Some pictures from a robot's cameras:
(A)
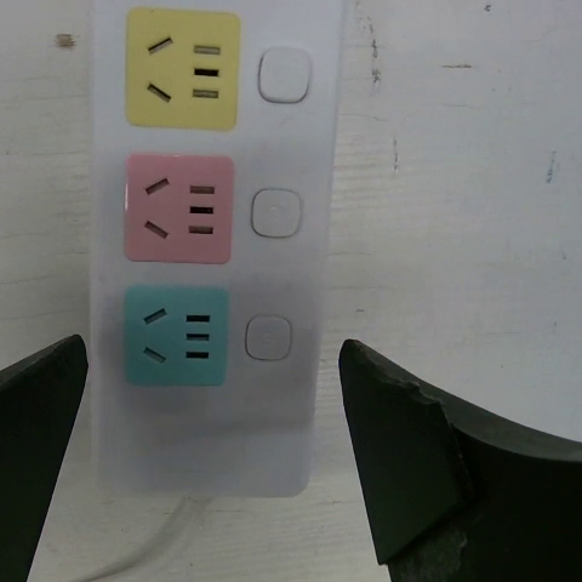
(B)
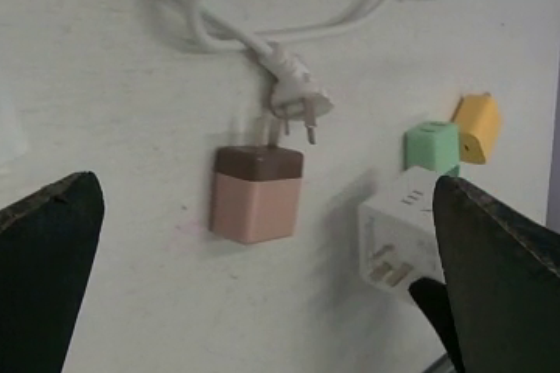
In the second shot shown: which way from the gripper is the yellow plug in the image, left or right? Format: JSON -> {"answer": "right"}
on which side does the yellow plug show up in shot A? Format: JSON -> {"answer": "left"}
